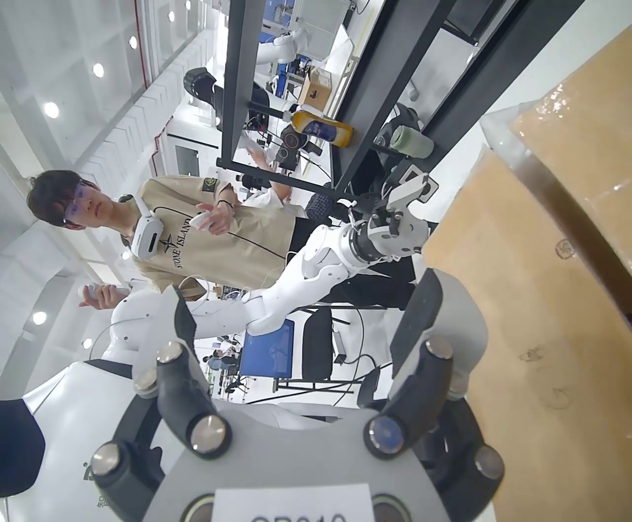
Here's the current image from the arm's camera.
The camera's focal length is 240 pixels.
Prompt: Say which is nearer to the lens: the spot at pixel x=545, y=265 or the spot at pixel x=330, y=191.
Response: The spot at pixel x=545, y=265, by the look of it.

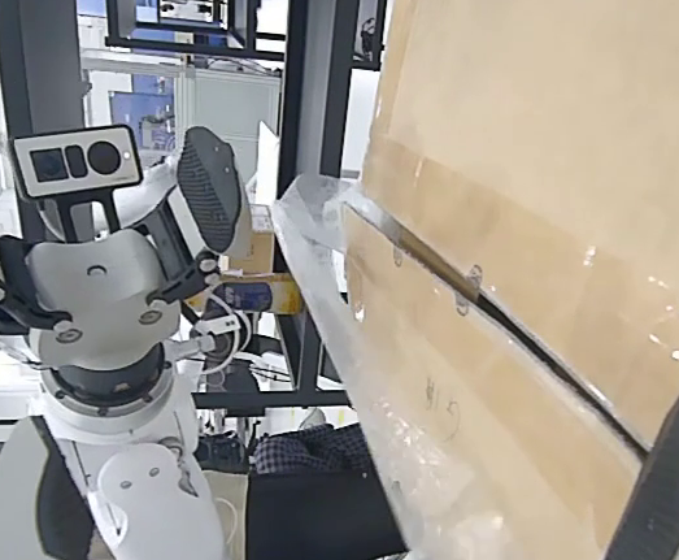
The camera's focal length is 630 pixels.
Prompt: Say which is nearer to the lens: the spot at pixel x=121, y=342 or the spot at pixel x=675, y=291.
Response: The spot at pixel x=675, y=291, by the look of it.

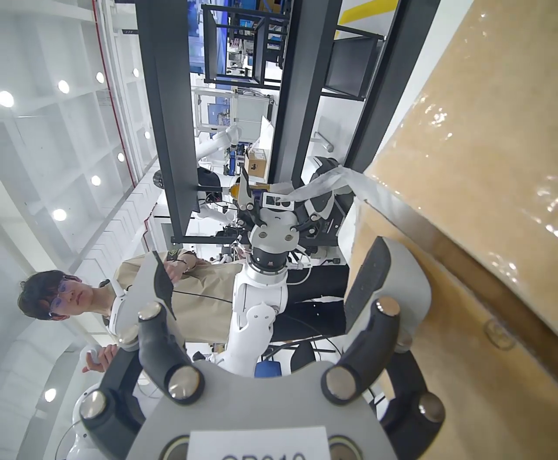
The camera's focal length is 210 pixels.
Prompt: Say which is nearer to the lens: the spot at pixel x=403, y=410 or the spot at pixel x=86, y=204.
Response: The spot at pixel x=403, y=410, by the look of it.

